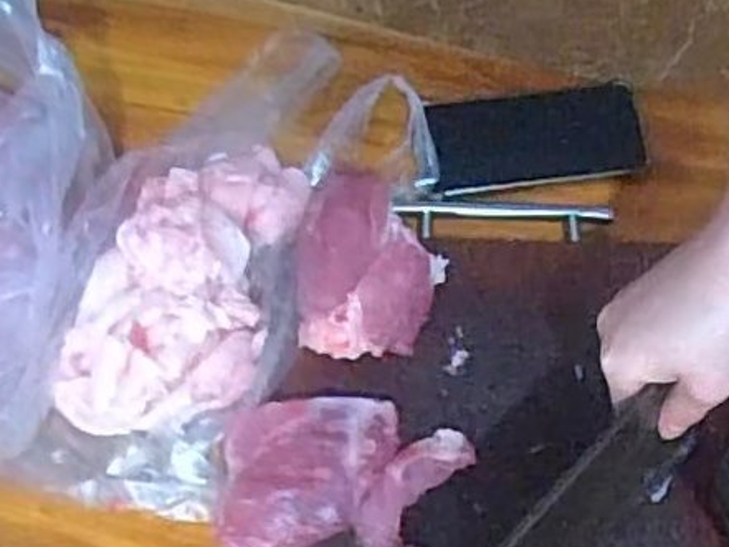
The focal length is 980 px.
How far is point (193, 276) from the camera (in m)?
0.57
